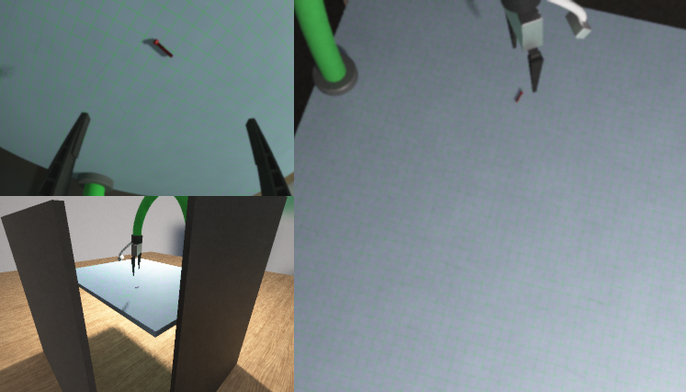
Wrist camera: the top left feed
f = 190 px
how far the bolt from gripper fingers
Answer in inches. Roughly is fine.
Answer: 4 inches
